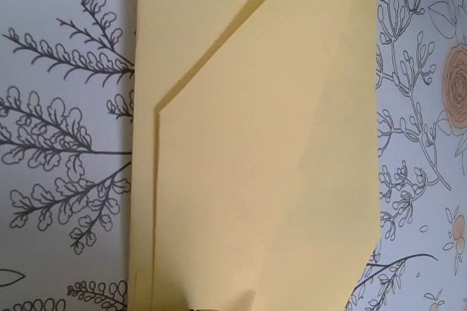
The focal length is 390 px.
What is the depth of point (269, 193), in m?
0.108
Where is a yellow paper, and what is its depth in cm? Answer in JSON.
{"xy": [263, 142], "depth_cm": 10.5}
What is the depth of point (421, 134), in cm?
15.7
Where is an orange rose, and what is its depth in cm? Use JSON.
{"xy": [460, 82], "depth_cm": 17.4}
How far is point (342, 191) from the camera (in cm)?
12.9
